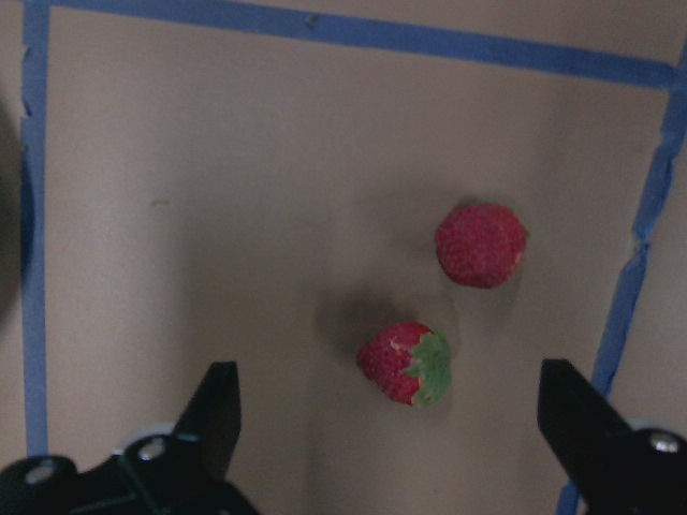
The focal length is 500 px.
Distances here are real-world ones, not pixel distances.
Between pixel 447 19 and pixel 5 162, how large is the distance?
17.2 cm

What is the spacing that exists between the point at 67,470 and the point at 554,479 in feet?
0.648

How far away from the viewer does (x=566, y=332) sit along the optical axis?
0.663 feet

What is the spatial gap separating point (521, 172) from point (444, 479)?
136mm

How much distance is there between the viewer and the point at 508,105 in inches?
7.12

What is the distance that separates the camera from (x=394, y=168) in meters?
0.187

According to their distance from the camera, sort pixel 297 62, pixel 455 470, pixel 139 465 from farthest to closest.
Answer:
pixel 455 470 > pixel 297 62 > pixel 139 465

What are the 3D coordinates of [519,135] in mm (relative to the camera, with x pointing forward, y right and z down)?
(183, 61, -43)

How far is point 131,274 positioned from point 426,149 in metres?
0.125

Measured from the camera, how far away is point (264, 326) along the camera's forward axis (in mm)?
204

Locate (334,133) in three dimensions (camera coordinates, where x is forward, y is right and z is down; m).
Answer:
(0.185, -0.007, -0.045)

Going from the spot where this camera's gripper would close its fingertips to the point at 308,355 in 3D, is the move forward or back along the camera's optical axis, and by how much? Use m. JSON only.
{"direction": "forward", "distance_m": 0.048}

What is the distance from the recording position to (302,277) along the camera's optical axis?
19.9 centimetres

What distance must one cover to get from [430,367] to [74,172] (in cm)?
15.2

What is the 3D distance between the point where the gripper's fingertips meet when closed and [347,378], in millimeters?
53

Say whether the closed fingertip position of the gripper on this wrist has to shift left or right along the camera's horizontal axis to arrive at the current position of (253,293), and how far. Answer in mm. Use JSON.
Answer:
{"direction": "left", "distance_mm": 51}

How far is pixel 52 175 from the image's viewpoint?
191 mm

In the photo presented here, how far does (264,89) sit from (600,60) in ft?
0.392

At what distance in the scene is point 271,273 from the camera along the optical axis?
0.651 feet

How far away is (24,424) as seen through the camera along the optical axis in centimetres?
21.9

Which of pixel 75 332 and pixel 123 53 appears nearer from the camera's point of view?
pixel 123 53

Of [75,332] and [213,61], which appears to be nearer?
[213,61]

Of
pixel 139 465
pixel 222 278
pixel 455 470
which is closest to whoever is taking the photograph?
pixel 139 465

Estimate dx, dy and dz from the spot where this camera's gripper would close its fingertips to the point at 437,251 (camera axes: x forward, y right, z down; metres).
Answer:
(0.017, 0.018, -0.040)

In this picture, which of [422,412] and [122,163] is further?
[422,412]

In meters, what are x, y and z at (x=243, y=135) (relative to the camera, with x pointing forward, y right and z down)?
(0.186, -0.040, -0.044)

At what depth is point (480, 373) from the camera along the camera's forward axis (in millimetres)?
208
